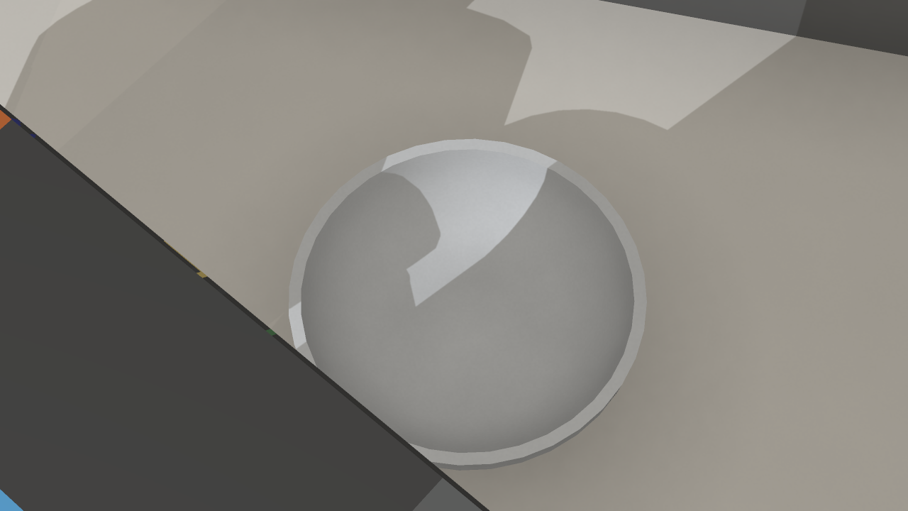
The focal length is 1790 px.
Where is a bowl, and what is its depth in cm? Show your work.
Location: (471, 299)
Edges: (344, 184), (608, 403)
Span in the image = √((608 - 344)² + (403 - 184)²) = 343 px
Actual span ≈ 8.6 cm
Distance = focal length · actual span / span in the image = 1790 · 8.6 / 343 = 44.9 cm
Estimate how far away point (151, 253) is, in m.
0.231
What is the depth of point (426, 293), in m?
0.459
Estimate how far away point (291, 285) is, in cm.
43.3
